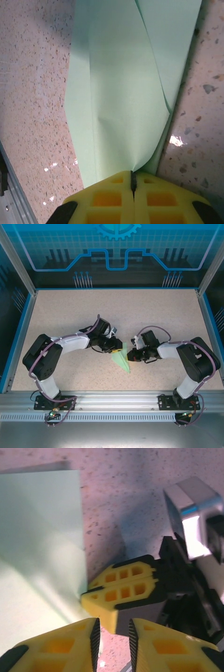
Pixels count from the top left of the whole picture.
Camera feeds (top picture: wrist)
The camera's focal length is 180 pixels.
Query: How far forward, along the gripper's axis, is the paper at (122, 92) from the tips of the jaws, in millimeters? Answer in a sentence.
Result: Ignoring sideways offset, the paper at (122, 92) is ahead of the fingertips along the approach axis by 18 millimeters.
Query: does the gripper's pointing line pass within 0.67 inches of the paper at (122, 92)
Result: nope
